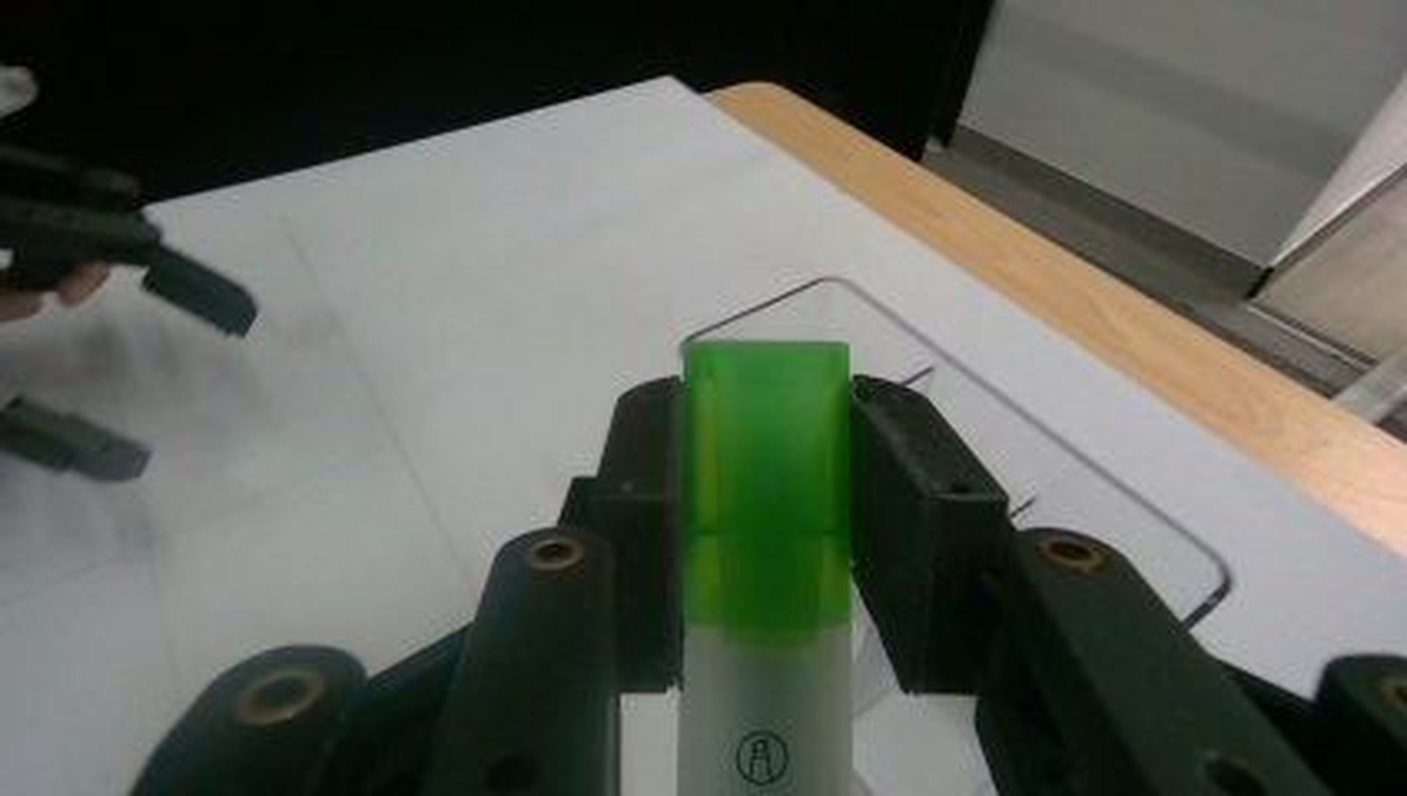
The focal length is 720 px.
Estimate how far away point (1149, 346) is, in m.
0.387
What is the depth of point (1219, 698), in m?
0.050
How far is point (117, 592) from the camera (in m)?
0.247
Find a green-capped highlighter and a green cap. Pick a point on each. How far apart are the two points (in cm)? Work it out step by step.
Green-capped highlighter: at (764, 704), depth: about 8.0 cm
Green cap: at (764, 389), depth: about 8.5 cm
Gap in the image plane: about 3.5 cm
Depth gap = 8.5 - 8.0 = 0.5 cm
Straight-line distance = sqrt(gap in the image plane^2 + depth gap^2) = sqrt(3.5^2 + 0.5^2) = 3.5 cm
